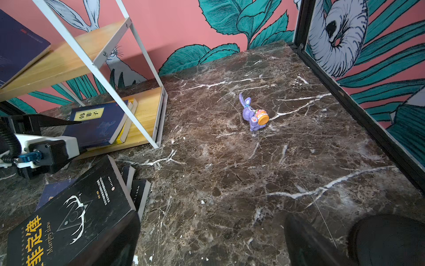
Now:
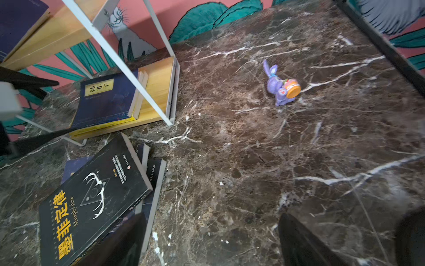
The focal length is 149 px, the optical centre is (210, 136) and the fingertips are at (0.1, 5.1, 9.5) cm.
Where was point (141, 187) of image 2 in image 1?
[124, 208]
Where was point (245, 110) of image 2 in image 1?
[225, 135]
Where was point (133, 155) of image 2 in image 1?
[118, 176]
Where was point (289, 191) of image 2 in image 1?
[262, 206]
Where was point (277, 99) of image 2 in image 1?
[251, 125]
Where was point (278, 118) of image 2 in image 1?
[252, 142]
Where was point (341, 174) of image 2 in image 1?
[304, 188]
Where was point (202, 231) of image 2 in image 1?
[184, 250]
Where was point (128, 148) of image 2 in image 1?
[114, 170]
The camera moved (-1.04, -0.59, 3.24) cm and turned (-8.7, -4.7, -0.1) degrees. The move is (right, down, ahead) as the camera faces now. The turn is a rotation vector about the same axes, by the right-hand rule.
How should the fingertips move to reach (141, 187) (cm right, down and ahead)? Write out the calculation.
Match in image 1: (124, 208)
Lens distortion: small
With the camera's turn undone = (124, 208) rotated by (8.7, 4.7, 0.1) degrees = (144, 179)
Parallax in y = 179 - 187 = -8 px, too small to triangulate
Depth ≈ 25.3 cm
Right of the camera ≈ -11.7 cm
Down from the camera ≈ 8.0 cm
Offset = (right, down, depth) - fingertips = (-11.7, 8.0, 25.3) - (0.1, 5.1, 9.5) = (-11.8, 2.9, 15.8) cm
If I closed now, would that point be between the fingertips? no
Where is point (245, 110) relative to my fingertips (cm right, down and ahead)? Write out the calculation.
Match in image 1: (225, 135)
Lens distortion: small
With the camera's turn undone = (225, 135) rotated by (8.7, 4.7, 0.1) degrees = (238, 112)
Parallax in x = 238 - 245 = -7 px, too small to triangulate
Depth ≈ 31.2 cm
Right of the camera ≈ 7.4 cm
Down from the camera ≈ -5.1 cm
Offset = (right, down, depth) - fingertips = (7.4, -5.1, 31.2) - (0.1, 5.1, 9.5) = (7.3, -10.2, 21.7) cm
If I closed now, would that point be between the fingertips? no
